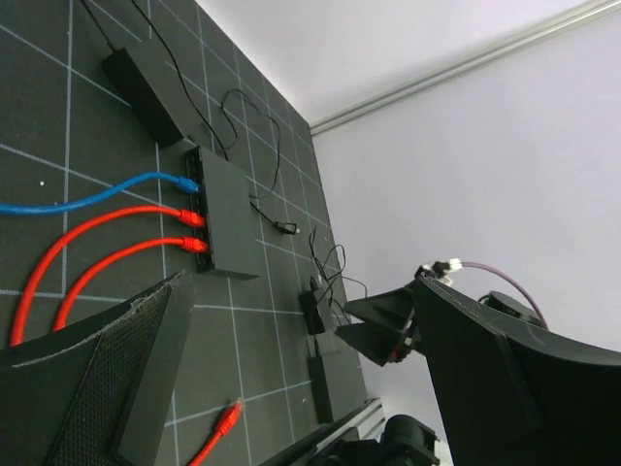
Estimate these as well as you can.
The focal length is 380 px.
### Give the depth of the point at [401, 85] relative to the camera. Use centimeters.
I'd estimate 95.2 centimeters.

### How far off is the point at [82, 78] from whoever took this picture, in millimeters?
About 357 millimeters.

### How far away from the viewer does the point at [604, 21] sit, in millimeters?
800 millimeters.

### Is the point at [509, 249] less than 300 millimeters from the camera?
No

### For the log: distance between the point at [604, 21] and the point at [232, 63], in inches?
It's about 30.9 inches.

